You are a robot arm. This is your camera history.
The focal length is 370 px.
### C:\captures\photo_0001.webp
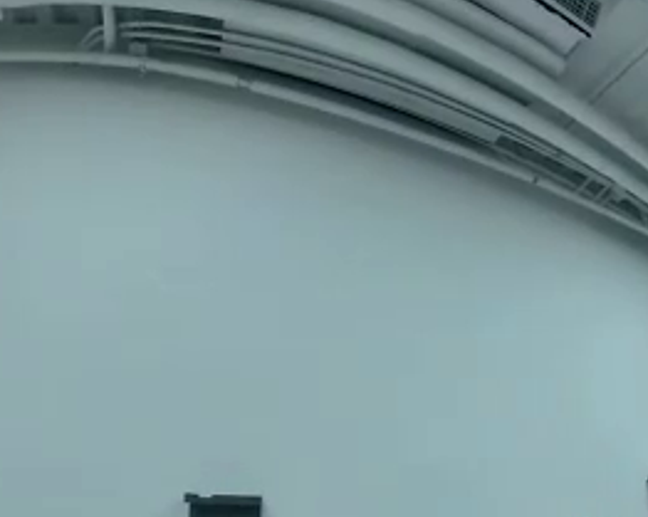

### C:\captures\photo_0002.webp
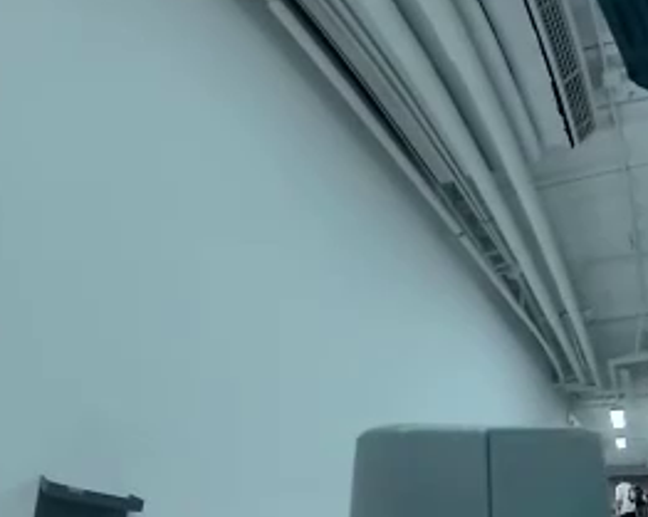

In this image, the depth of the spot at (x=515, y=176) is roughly 5.1 ft.
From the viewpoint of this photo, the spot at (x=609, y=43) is 4.1 ft away.
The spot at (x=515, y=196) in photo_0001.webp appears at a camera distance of 5.6 ft.
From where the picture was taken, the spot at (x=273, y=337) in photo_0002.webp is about 3.4 ft away.
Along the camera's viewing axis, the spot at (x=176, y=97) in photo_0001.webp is 5.1 ft out.
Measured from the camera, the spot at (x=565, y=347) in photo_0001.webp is 4.2 ft away.
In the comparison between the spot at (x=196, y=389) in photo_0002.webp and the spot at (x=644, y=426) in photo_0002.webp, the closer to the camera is the spot at (x=196, y=389) in photo_0002.webp.
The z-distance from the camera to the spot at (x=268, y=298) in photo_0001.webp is 3.8 ft.
